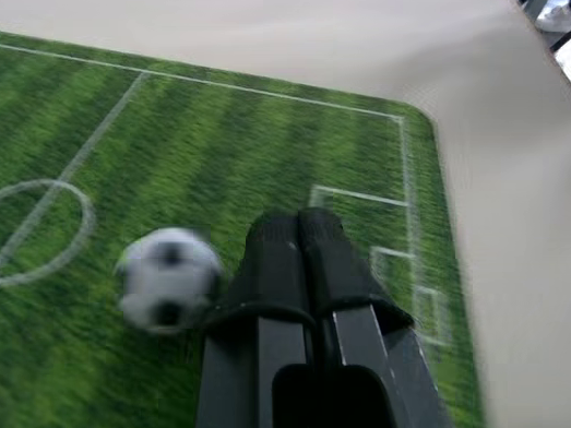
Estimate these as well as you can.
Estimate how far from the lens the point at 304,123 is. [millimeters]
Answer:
163 mm from the camera.
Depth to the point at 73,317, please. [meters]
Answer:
The point at 73,317 sits about 0.100 m away.
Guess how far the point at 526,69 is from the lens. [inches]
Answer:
Depth: 8.5 in.
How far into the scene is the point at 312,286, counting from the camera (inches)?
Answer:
Its depth is about 2.8 in.
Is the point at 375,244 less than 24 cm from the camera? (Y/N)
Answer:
Y
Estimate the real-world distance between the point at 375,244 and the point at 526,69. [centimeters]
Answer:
They're about 15.3 cm apart.
